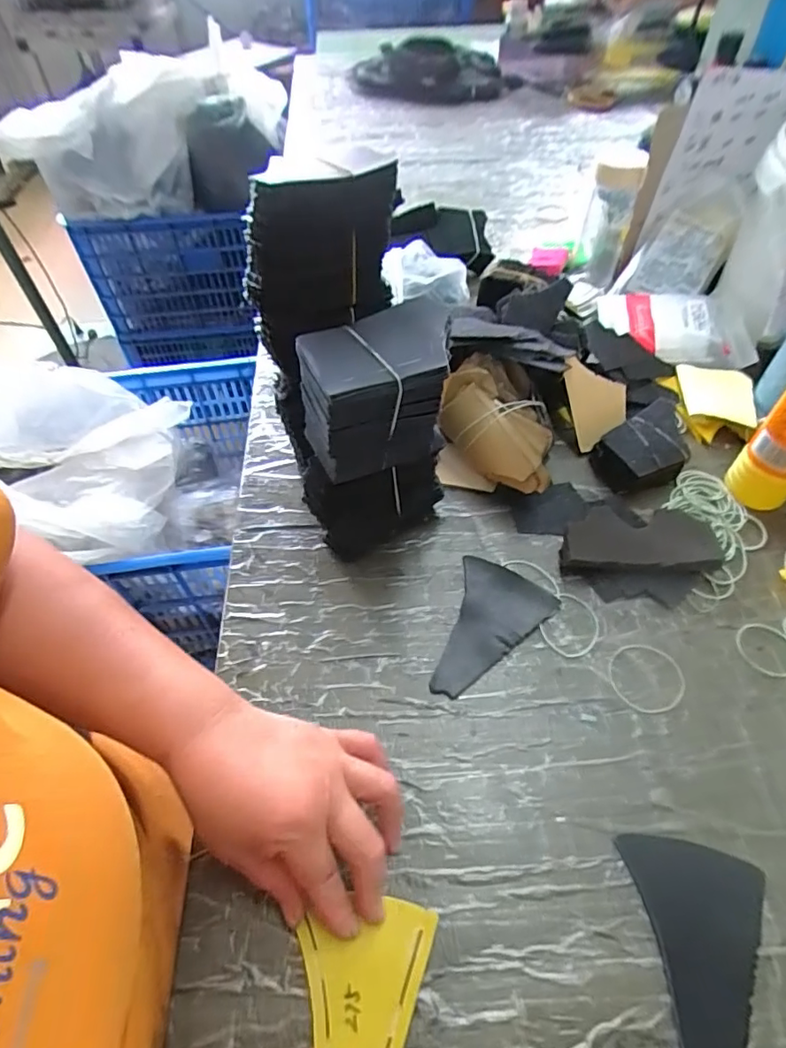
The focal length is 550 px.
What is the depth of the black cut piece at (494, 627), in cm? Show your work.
Opposite edges: (490, 561), (452, 699)
Real size: about 11.5 cm
Size in the image = sqrt((490 - 452)^2 + (699 - 561)^2) = 143 px
Depth = focal length * real size / size in the image = 550 * 11.5 / 143 = 44.2 cm
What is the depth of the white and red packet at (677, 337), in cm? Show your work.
Opposite edges: (599, 322), (748, 334)
Real size: about 17.5 cm
Size in the image = sqrt((748 - 599)^2 + (334 - 322)^2) = 149 px
Depth = focal length * real size / size in the image = 550 * 17.5 / 149 = 64.6 cm
